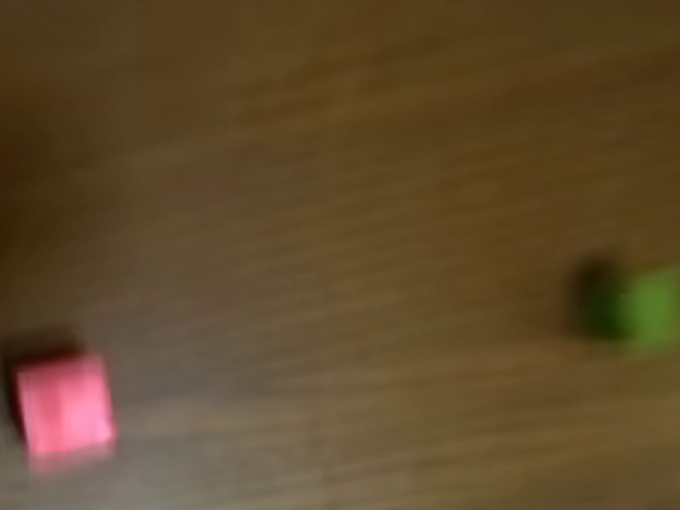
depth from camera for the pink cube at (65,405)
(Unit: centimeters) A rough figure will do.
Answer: Somewhere near 25 cm.
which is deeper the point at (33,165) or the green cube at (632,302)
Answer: The more distant is the green cube at (632,302).
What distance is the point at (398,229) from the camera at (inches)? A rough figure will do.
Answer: Close to 14 in.
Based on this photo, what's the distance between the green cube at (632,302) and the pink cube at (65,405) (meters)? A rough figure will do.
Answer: Just about 0.24 m.
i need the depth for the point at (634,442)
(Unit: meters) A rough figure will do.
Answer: It's about 0.38 m away.
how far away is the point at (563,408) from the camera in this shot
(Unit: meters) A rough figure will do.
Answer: Roughly 0.37 m from the viewpoint.
